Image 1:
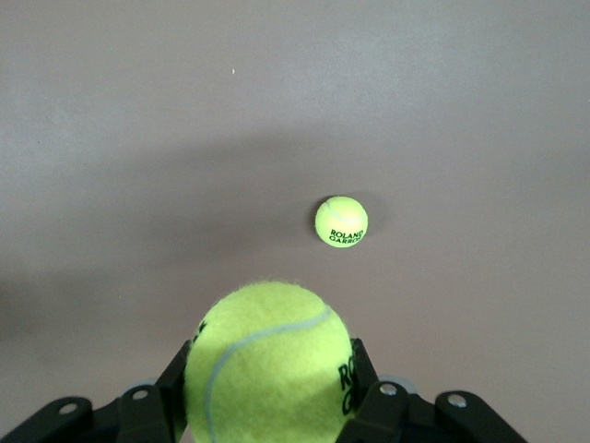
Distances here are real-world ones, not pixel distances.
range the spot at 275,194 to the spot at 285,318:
0.37 m
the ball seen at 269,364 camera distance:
0.12 m
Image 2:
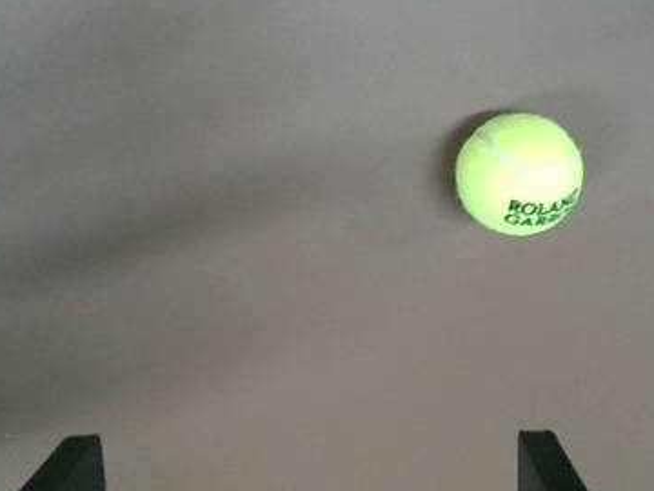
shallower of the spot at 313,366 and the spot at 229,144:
The spot at 229,144
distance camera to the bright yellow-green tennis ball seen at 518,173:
0.35 m
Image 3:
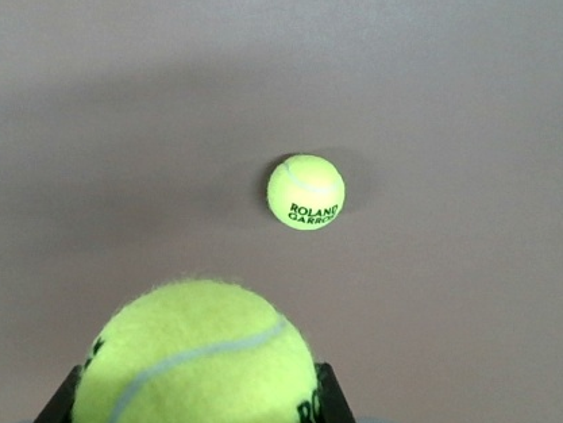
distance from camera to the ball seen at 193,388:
0.12 m
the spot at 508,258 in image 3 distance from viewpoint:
0.54 m
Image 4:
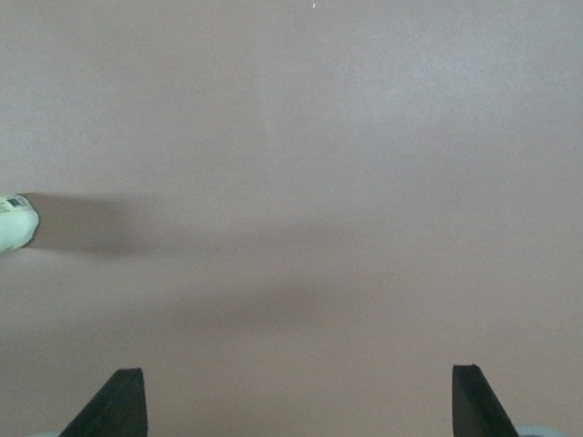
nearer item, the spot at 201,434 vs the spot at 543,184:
The spot at 543,184
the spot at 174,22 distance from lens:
0.65 m
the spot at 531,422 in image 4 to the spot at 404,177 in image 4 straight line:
0.36 m
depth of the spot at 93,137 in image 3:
0.47 m
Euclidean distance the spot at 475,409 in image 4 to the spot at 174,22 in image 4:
0.63 m
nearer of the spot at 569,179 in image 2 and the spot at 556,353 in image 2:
The spot at 569,179 in image 2
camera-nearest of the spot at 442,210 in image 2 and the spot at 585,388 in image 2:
The spot at 442,210 in image 2
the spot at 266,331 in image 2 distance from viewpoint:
0.45 m
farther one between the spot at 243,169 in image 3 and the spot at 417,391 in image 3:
The spot at 417,391 in image 3
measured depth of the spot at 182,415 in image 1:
0.12 m
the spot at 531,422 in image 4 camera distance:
0.67 m
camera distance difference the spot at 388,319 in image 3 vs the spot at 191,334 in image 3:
0.43 m
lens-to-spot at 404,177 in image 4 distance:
0.65 m
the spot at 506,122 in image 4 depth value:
0.62 m
